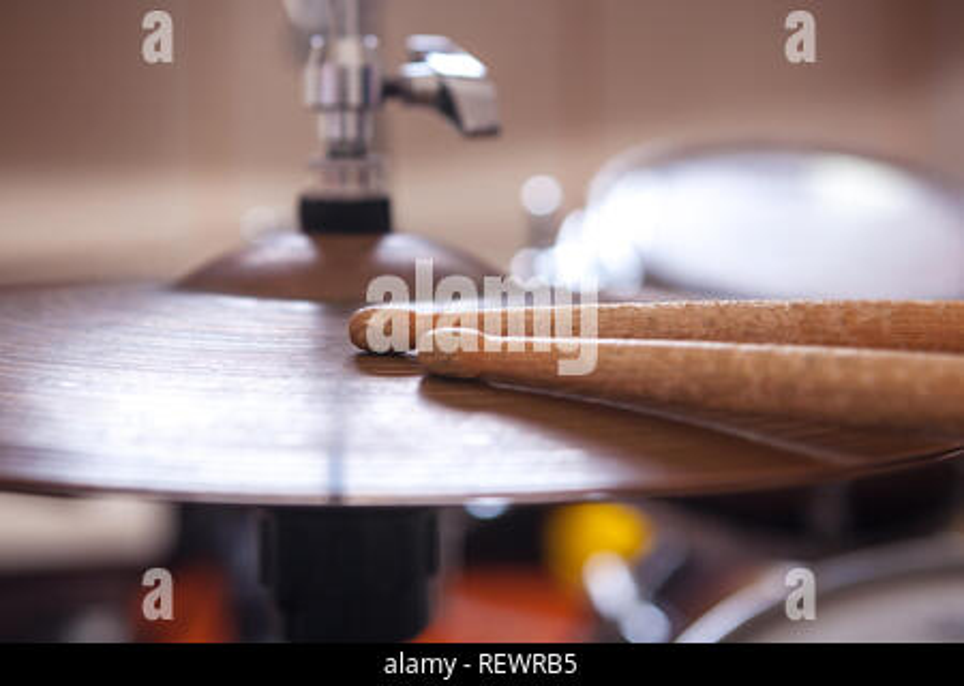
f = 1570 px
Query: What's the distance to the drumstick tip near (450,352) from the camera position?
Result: In this image, the depth of the drumstick tip near (450,352) is roughly 31.4cm.
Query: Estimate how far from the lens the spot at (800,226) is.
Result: The camera sees the spot at (800,226) at a depth of 45.8cm.
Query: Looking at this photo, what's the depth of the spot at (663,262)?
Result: The distance from the camera to the spot at (663,262) is 44.8cm.
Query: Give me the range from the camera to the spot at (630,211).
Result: From the viewpoint of this photo, the spot at (630,211) is 46.6cm away.
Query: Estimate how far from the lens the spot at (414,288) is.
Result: As far as I can tell, the spot at (414,288) is 36.6cm from the camera.
